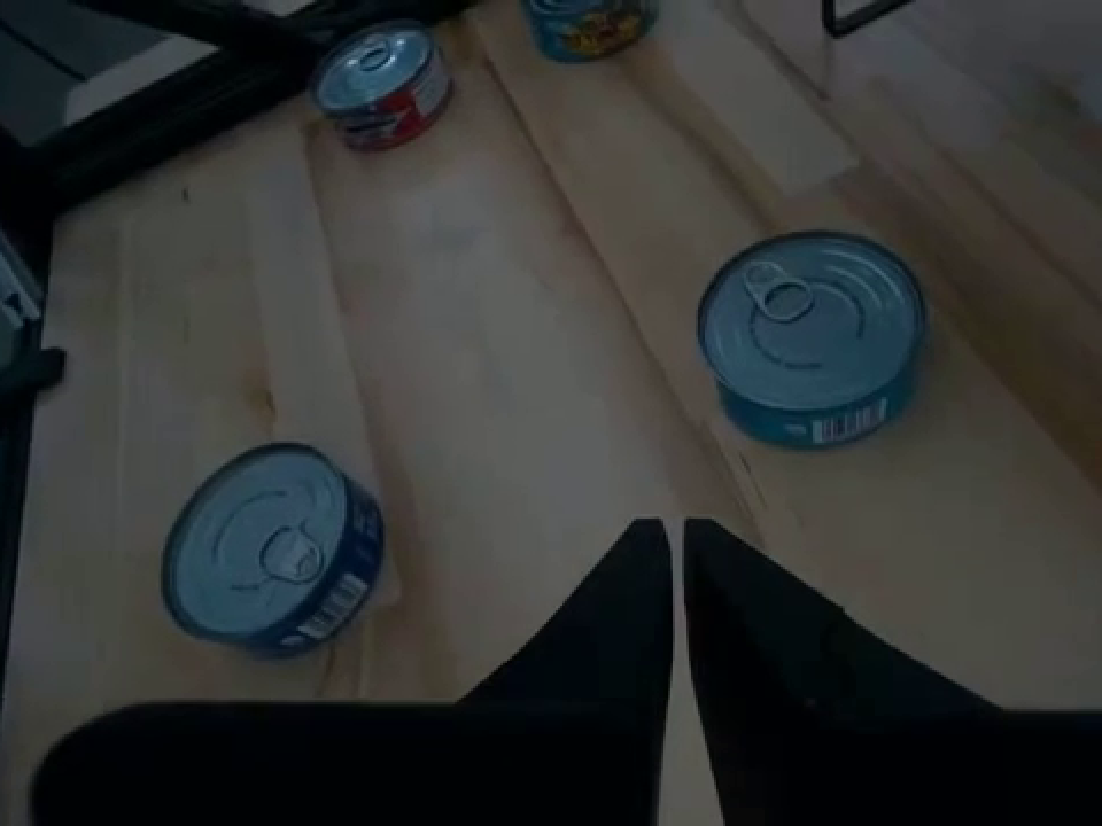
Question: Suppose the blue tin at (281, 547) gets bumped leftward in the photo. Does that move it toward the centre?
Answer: no

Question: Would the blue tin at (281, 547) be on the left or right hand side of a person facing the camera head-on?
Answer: right

